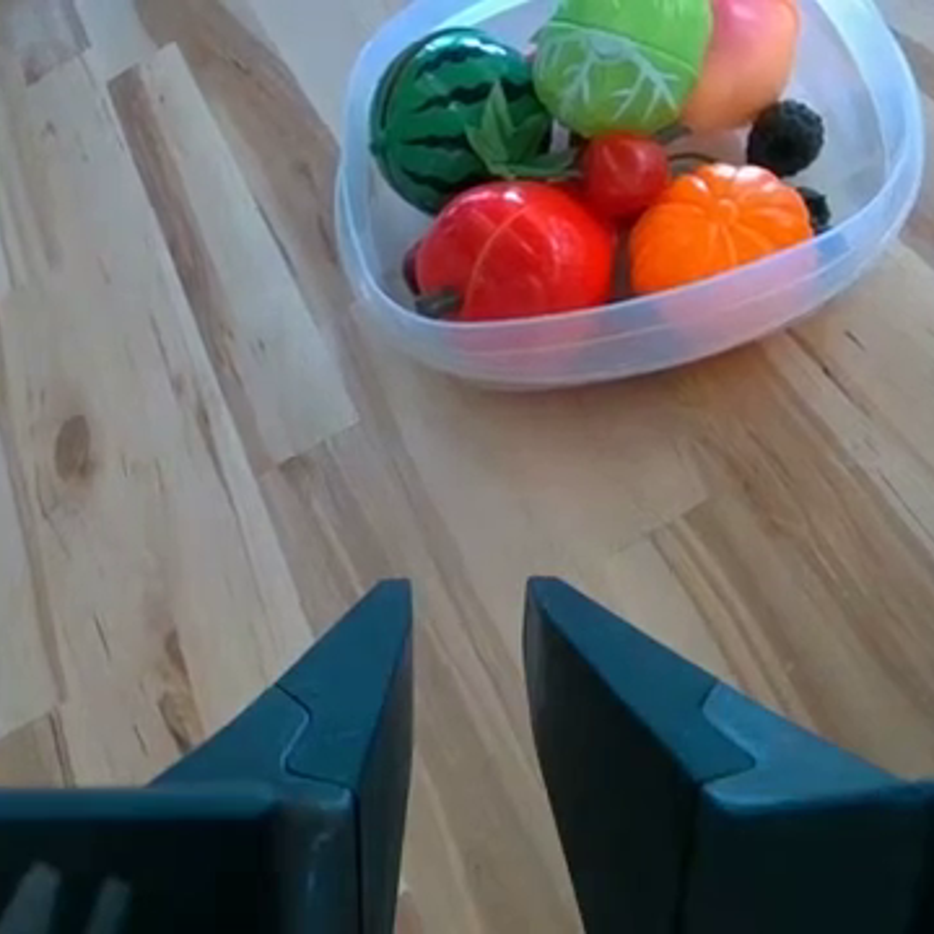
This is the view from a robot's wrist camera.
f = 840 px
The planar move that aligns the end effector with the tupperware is 60 millimeters right and 7 millimeters up.
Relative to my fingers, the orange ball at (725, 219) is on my right.
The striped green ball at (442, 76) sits 230 millimeters from the gripper's fingertips.
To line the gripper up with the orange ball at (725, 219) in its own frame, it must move 39 millimeters up.
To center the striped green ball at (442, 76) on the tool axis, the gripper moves 5 millimeters right and 82 millimeters up.
